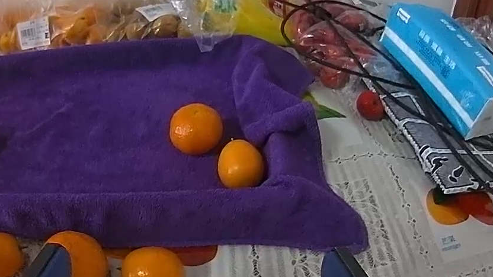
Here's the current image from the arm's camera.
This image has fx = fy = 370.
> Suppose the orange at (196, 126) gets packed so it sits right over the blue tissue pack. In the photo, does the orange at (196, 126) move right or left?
right
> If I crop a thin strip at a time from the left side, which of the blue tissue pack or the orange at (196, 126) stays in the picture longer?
the blue tissue pack
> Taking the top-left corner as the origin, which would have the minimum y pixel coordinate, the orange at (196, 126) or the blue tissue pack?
the blue tissue pack
